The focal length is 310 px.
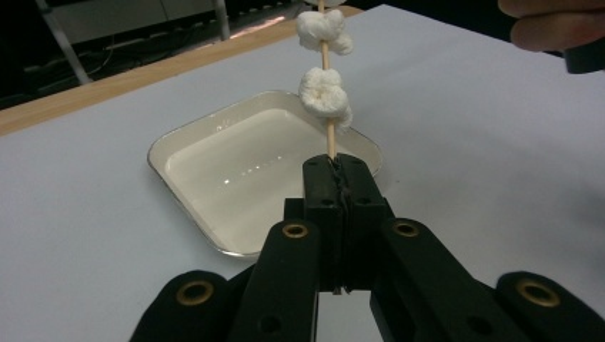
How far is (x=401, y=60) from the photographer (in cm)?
40.0

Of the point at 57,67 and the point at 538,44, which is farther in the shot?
the point at 57,67

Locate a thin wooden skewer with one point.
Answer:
[328, 134]

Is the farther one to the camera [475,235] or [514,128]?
[514,128]

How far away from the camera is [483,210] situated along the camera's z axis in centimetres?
23.1

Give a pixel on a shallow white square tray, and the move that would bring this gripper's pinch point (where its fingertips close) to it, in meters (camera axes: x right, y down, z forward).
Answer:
(177, 153), offset (-0.119, -0.024, 0.159)

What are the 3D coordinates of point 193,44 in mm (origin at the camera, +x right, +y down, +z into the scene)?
(-663, -769, 1871)

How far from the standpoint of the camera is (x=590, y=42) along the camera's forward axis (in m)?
0.133

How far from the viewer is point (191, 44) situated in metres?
1.871

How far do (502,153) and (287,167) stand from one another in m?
0.193

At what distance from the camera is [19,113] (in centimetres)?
35.8

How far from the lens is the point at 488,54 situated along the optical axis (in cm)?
41.2

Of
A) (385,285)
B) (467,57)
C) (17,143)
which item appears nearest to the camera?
(385,285)

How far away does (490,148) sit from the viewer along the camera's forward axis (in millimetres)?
279

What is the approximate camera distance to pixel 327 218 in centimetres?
7.8

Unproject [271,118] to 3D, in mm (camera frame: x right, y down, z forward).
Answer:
(-31, -52, 309)

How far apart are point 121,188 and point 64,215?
0.137 ft

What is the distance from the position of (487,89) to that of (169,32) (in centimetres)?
206.4

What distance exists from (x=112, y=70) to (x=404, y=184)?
1846mm
